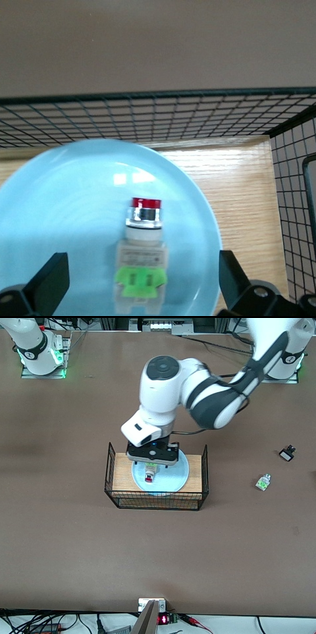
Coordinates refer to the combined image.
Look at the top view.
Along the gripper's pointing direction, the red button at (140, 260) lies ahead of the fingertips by 27 mm.
